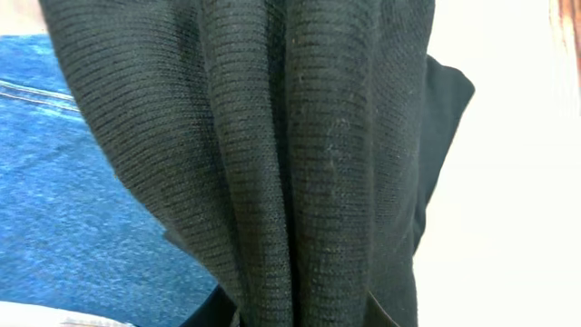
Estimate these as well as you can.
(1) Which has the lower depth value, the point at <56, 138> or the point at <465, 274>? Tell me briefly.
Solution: Looks like the point at <56, 138>.
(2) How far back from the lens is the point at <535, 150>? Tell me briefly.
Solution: 24.0 cm or so.
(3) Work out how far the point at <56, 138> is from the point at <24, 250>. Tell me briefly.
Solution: Looks like 7.2 cm.
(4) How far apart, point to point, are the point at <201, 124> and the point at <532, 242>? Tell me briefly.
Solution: Close to 27.8 cm.
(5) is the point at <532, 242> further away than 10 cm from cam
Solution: Yep
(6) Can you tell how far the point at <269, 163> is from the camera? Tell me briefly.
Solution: I'd say 6.1 cm.
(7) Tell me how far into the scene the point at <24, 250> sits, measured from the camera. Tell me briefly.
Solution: Approximately 18.1 cm.
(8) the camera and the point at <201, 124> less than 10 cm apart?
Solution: Yep
